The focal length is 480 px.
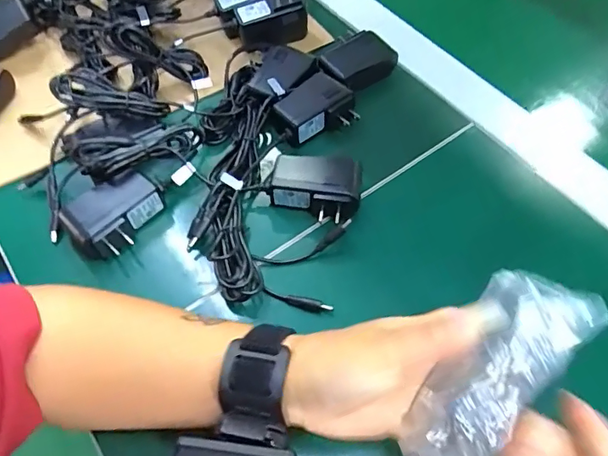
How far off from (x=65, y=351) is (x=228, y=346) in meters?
0.093

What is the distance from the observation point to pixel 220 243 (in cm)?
36.4

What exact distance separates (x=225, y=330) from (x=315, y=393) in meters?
0.063

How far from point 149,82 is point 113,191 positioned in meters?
0.121

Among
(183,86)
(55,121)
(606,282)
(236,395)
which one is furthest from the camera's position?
(183,86)

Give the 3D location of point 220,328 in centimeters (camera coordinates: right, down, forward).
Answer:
(-4.7, 5.7, 27.2)

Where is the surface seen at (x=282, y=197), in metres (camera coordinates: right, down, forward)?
(-0.017, -0.024, 0.390)

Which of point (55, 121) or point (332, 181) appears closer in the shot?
point (332, 181)

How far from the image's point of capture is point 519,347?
222mm

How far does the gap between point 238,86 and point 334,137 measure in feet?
0.341

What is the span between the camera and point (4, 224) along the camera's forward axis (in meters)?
0.422

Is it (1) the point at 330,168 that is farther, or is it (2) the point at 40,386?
(1) the point at 330,168

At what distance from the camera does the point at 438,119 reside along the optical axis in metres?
0.452

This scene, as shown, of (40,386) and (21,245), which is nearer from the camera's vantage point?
(40,386)

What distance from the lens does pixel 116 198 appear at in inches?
14.74

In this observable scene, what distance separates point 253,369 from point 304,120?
23.6cm

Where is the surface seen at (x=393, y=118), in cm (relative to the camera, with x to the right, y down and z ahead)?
(8.4, -10.4, 45.7)

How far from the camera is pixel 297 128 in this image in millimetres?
417

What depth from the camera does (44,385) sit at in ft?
0.890

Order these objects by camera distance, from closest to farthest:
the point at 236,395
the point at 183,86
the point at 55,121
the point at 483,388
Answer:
the point at 483,388 < the point at 236,395 < the point at 55,121 < the point at 183,86

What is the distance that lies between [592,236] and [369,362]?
0.247 m

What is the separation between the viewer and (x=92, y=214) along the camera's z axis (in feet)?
1.203

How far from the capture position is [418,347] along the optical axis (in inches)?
8.40
